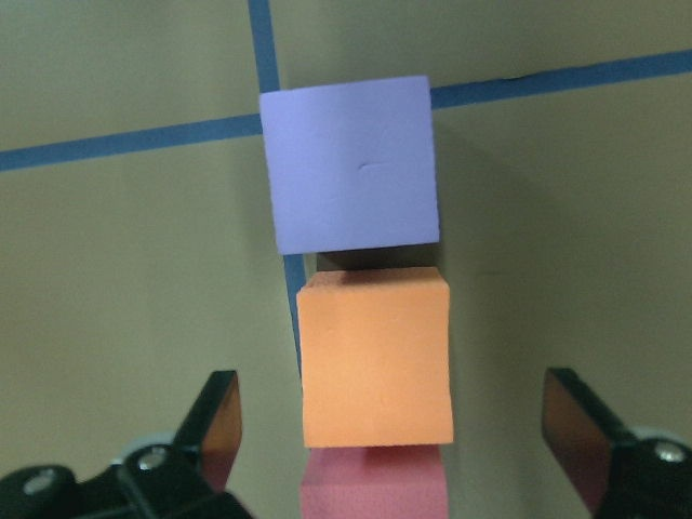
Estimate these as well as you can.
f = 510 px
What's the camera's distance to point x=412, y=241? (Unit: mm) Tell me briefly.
About 184 mm.
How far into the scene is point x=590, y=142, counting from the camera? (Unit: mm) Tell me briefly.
233 mm.
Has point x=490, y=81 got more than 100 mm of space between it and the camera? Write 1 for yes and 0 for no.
1
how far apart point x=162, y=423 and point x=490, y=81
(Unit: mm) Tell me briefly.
Looks like 238 mm.
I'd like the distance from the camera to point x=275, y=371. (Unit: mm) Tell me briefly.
About 259 mm from the camera.
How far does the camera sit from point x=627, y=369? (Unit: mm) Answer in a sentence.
The depth is 246 mm.
